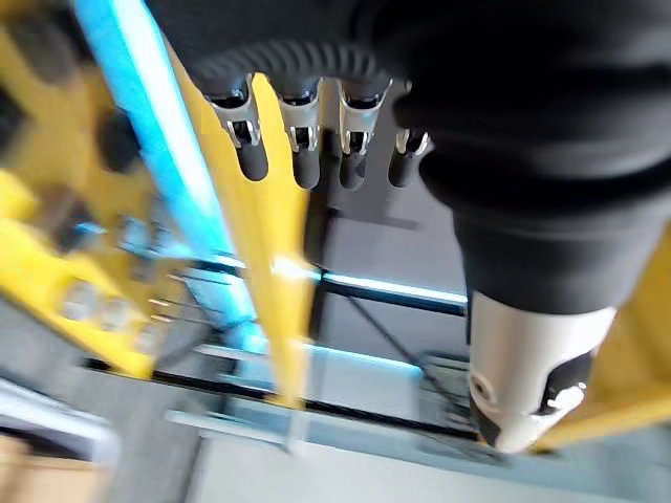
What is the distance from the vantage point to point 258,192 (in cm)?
25.4

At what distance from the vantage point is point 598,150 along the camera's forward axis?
45mm

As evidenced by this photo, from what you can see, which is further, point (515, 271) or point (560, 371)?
point (560, 371)

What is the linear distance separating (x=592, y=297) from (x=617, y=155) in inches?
1.13

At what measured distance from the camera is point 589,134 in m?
0.044

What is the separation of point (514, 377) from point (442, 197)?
6.9 cm

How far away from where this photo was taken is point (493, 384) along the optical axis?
108 mm

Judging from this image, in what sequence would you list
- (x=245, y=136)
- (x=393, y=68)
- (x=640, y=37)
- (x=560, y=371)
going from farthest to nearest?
(x=245, y=136) → (x=560, y=371) → (x=393, y=68) → (x=640, y=37)

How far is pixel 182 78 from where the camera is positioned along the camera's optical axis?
0.188 metres

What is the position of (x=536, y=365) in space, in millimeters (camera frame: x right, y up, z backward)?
(54, -29, -89)

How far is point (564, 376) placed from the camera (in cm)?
9.3

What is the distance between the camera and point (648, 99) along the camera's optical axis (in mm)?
41

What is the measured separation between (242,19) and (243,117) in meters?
0.063

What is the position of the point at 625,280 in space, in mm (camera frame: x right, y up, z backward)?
(53, -4, -60)

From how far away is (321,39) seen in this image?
69 millimetres

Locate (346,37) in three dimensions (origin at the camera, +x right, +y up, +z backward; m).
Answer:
(0.000, 0.046, -0.065)

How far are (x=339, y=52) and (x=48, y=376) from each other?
1.284 metres

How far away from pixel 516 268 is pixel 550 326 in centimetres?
1.6

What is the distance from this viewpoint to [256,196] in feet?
0.846

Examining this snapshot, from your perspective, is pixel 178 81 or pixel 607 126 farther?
pixel 178 81

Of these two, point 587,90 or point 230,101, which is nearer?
point 587,90

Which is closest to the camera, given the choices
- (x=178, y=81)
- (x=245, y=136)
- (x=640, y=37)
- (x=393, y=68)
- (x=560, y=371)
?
(x=640, y=37)

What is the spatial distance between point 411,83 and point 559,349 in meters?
0.072
